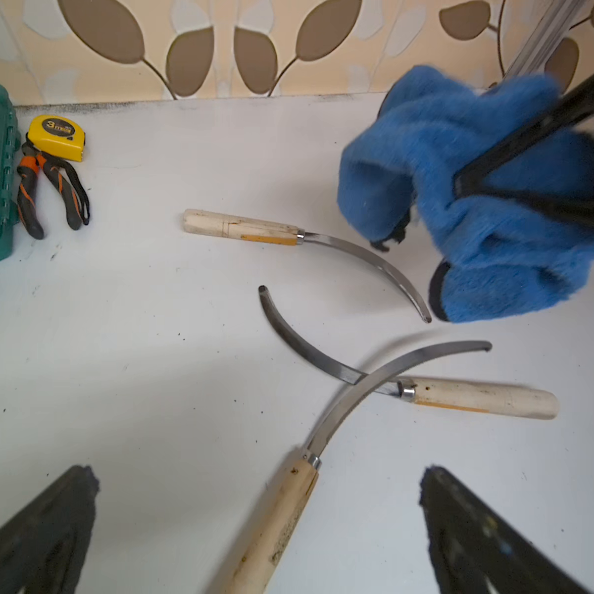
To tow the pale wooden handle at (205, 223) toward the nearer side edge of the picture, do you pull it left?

yes

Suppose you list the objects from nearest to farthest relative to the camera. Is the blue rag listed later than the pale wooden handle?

no

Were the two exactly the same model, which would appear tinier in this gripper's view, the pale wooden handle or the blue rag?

the pale wooden handle

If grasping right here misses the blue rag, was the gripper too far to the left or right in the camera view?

left

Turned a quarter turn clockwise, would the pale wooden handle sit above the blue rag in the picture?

yes

